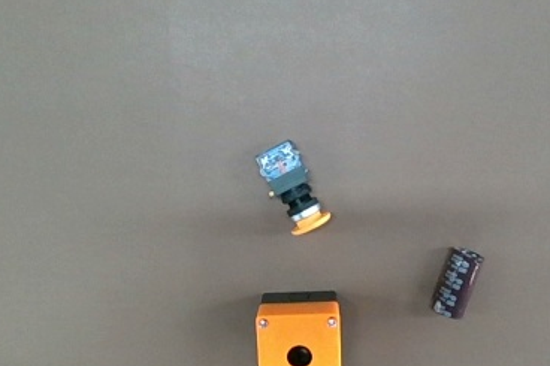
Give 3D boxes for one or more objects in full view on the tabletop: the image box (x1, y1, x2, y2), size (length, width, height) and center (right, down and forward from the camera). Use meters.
- black cylindrical capacitor: [432, 246, 484, 320]; [0.063, 0.029, 0.026]; [0.167, 0.090, 0.523] m

